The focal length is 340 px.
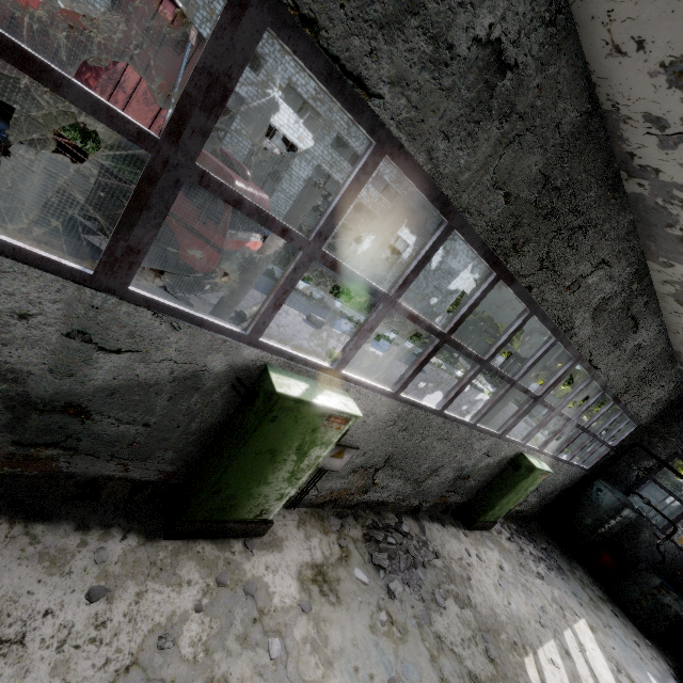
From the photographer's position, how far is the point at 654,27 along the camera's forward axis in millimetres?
2750

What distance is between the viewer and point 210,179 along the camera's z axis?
272 centimetres

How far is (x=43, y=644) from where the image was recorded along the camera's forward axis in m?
2.89

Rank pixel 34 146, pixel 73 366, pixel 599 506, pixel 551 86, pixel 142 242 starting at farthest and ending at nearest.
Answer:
pixel 599 506
pixel 34 146
pixel 551 86
pixel 73 366
pixel 142 242

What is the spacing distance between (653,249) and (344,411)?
5.74 m

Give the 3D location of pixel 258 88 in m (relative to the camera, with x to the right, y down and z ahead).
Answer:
(-5.21, -15.98, 21.53)

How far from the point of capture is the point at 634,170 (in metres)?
4.29

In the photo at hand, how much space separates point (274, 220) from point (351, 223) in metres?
42.4

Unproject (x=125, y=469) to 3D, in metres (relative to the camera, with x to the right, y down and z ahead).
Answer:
(-2.50, 1.47, 3.95)

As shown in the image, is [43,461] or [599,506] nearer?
[43,461]

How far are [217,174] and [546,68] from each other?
21.0 ft

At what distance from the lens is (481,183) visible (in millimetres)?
3725

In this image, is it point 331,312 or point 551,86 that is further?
point 331,312

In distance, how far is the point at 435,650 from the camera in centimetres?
532

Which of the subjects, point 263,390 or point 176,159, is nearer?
point 176,159

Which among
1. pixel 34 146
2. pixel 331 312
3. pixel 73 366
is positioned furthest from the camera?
pixel 331 312

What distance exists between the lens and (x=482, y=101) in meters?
3.22

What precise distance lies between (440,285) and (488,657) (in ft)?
114

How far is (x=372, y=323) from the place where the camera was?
4.29m

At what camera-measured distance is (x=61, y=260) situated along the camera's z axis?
8.67 ft

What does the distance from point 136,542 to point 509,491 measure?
8335 millimetres

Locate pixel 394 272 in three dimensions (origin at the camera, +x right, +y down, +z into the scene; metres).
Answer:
(5.26, -6.85, 34.00)

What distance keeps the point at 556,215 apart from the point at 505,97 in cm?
185
